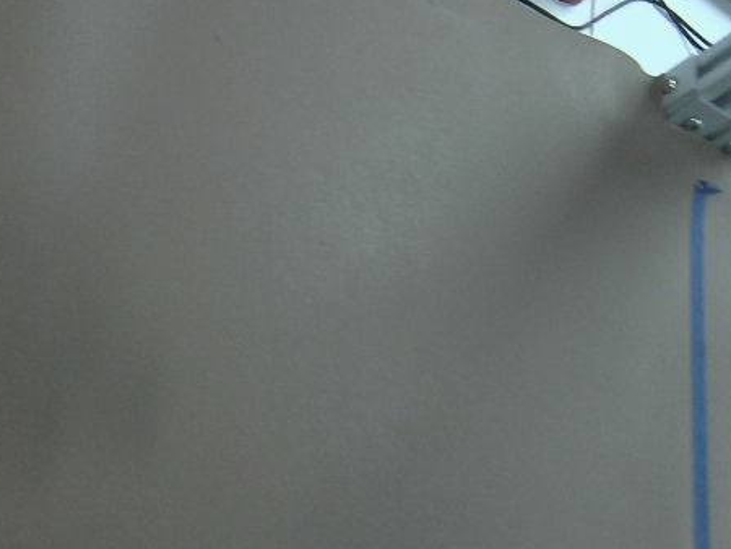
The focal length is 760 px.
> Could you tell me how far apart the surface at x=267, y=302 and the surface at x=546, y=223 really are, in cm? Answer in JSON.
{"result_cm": 15.4}
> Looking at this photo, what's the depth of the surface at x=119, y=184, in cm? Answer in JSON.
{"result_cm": 26.9}
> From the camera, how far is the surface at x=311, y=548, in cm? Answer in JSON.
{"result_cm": 25.5}
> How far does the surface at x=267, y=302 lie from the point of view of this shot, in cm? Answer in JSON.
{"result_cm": 28.0}
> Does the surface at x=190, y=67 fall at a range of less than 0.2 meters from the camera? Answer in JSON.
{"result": false}
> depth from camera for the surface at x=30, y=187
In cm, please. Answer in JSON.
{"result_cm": 25.3}
